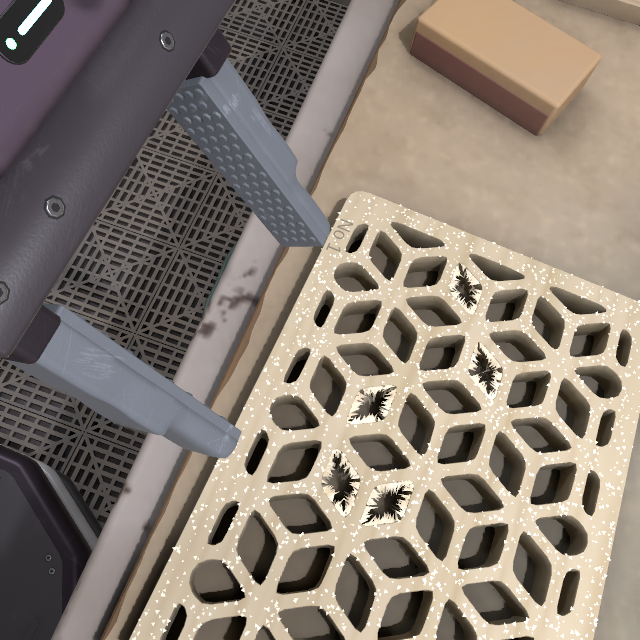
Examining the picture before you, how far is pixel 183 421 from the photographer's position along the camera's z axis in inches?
6.80

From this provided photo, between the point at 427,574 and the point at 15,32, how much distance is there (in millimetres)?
255

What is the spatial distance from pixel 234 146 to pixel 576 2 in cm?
39.1

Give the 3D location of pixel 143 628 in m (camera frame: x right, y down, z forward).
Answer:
(-0.074, 0.130, 0.256)

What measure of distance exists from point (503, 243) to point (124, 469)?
2.689 feet

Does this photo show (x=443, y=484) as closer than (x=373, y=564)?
No

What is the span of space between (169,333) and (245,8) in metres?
0.837

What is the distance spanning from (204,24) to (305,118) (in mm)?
270

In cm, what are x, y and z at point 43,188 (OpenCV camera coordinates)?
(-5.5, -2.6, 12.1)

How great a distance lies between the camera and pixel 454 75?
0.410 meters

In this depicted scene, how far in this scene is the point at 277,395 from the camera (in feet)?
0.985

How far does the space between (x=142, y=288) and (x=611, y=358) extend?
95.6 cm

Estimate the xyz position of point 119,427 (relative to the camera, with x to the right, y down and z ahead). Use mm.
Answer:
(-338, 181, 1027)

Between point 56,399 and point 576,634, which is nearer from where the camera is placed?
point 576,634

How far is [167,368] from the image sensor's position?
1075mm

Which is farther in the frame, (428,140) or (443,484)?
(428,140)

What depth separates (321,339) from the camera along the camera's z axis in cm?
31.4

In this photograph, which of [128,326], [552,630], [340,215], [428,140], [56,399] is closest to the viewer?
[552,630]

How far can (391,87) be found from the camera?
1.345ft

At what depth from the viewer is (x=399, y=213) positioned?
1.145 feet

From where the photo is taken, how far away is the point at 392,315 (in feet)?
1.096

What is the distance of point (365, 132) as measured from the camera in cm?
39.3

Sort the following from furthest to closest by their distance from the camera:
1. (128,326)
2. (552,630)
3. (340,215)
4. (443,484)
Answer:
(128,326), (340,215), (443,484), (552,630)
